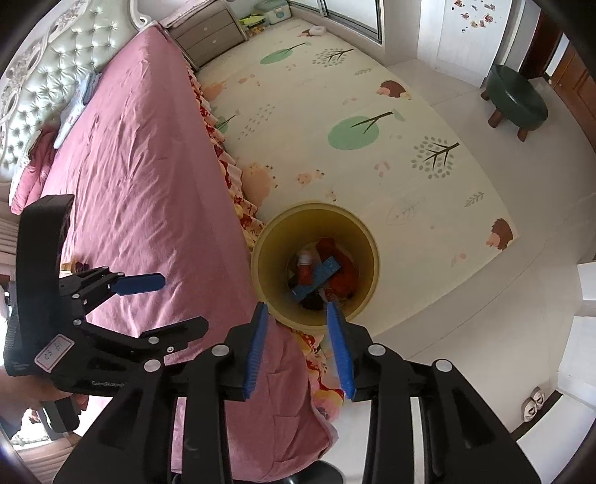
Q: If I'm looking through this camera, how far away is the pink cover at column 149, row 168? (Unit: mm) Roughly is fine. Just the number. If it isn't there, say "NOT_FOUND".
A: 350
Q: Report the depth value at the spot at pixel column 384, row 307. (Unit: mm) Roughly is fine. Just the number.
A: 691
Q: Find the patterned play mat. Give the pixel, then the depth in mm. If it isn't there, say "NOT_FOUND".
A: column 335, row 93, 834 mm
